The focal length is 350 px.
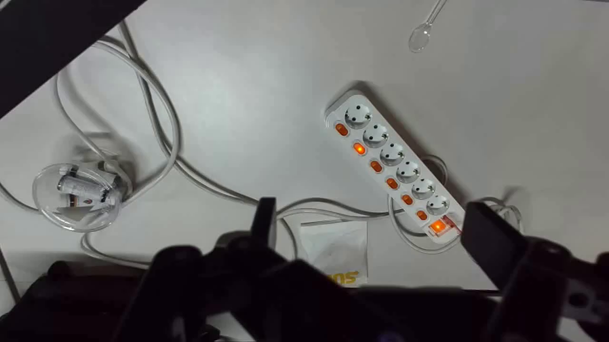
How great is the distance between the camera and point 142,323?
8.0cm

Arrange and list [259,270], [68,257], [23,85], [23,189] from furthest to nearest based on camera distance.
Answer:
[68,257] → [23,189] → [23,85] → [259,270]

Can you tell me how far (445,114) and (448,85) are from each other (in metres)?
0.047

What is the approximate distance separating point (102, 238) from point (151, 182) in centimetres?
17.1

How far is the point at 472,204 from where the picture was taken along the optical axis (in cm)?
15.1

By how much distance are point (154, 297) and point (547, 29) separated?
623 mm

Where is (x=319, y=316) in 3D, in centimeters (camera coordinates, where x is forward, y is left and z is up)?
(7.9, -0.3, -3.3)

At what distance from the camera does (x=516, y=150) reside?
0.602 metres

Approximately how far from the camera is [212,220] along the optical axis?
629 millimetres

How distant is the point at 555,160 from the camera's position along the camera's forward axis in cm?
61.6

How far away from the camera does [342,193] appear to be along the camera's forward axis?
61.9 centimetres

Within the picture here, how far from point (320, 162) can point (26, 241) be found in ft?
1.777

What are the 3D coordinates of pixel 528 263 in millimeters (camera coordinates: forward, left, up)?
(100, -63, -26)

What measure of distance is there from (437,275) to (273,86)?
1.672 feet

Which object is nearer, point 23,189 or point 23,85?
point 23,85

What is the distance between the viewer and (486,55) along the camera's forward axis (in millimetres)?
523

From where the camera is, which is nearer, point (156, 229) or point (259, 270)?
point (259, 270)

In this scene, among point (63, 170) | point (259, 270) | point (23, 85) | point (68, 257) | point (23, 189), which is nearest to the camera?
point (259, 270)

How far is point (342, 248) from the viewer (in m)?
0.668

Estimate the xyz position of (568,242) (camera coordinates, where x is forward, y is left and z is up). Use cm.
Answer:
(70.8, -53.1, -14.0)

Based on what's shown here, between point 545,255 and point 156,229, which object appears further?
point 156,229

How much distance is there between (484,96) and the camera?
55.2 centimetres

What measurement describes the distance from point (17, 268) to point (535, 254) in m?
0.828
